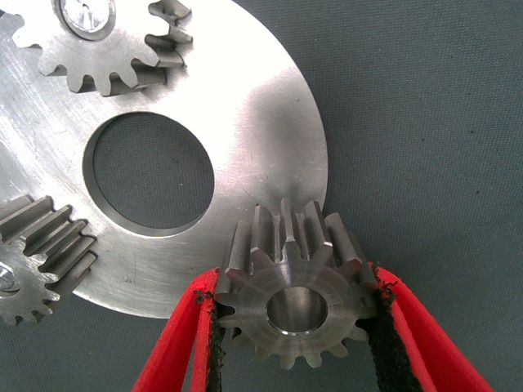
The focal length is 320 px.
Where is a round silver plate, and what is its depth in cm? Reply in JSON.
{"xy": [242, 95], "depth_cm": 10.5}
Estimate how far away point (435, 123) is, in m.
0.115
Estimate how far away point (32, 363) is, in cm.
16.2
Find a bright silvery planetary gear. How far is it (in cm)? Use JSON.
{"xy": [297, 282], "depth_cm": 7.8}
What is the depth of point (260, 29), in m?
0.098
